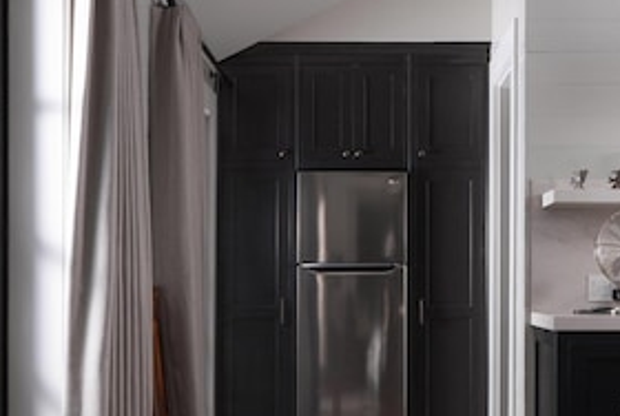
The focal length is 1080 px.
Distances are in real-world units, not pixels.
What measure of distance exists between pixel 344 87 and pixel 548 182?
1.74 m

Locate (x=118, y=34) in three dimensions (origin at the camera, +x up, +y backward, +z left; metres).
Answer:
(0.48, -3.11, 0.54)

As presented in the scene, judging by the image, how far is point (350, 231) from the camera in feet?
19.7

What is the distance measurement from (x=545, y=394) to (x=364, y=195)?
6.22 ft

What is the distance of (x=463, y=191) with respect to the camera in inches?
239

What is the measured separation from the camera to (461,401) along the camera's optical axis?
19.7 feet

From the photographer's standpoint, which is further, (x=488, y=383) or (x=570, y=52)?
(x=488, y=383)

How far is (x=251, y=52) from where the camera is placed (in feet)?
20.3

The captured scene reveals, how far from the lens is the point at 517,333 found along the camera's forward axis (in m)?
4.90

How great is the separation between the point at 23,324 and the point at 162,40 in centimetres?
168

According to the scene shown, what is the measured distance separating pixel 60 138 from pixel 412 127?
10.8ft

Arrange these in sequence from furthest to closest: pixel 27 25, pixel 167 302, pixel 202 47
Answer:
pixel 202 47 → pixel 167 302 → pixel 27 25

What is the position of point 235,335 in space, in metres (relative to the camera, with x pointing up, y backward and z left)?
(-0.72, -6.09, 0.42)

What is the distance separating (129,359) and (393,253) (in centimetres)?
298

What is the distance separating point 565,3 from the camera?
15.7 feet

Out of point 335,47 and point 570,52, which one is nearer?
point 570,52

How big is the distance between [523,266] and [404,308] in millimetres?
1295

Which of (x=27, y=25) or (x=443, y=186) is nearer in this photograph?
(x=27, y=25)

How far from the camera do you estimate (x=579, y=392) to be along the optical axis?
421cm

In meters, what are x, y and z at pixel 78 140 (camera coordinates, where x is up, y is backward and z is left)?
(0.18, -2.97, 0.62)

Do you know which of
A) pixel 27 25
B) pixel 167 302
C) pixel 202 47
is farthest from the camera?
pixel 202 47

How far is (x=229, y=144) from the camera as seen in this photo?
20.1 ft

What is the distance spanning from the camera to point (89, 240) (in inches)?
118
